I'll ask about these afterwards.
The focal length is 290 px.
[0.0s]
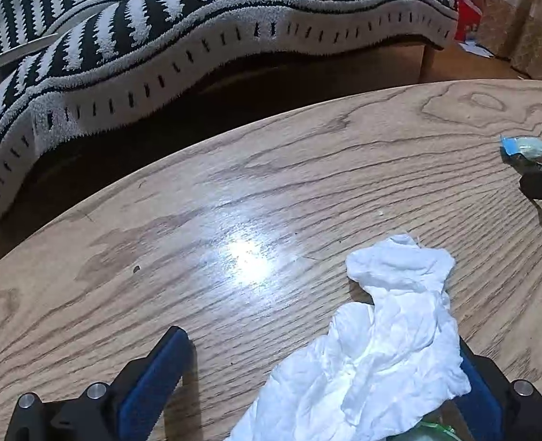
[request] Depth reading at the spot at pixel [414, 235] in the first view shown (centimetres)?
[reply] 13.3 centimeters
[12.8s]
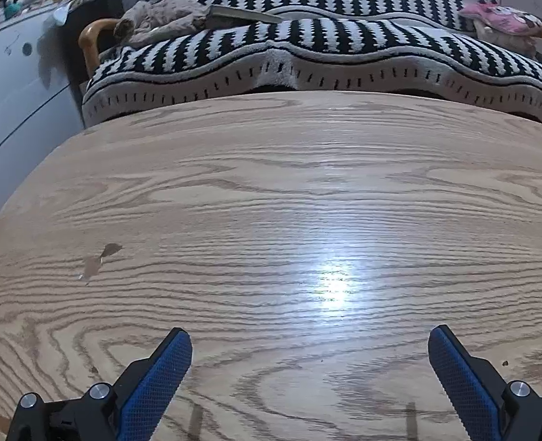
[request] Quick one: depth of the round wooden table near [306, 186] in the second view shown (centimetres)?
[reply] 23.2 centimeters
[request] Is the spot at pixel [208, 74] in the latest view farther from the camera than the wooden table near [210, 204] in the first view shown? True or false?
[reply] true
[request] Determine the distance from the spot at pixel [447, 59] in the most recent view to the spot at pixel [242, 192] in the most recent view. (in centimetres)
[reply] 72.6 centimeters
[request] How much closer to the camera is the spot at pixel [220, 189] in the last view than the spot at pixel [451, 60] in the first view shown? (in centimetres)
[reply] 93.1 centimeters
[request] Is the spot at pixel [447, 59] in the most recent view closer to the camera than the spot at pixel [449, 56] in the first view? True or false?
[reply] true
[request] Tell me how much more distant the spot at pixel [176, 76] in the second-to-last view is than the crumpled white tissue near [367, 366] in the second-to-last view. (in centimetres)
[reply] 37.5 centimeters
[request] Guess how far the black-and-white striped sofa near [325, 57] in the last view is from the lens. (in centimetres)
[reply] 64.2 centimeters
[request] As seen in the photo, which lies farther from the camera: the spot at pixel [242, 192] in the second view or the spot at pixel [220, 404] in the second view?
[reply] the spot at pixel [242, 192] in the second view
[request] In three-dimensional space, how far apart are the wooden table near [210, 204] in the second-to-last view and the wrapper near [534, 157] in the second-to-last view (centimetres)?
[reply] 21.6 centimeters
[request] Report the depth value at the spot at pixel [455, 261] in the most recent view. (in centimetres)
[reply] 16.4 centimeters
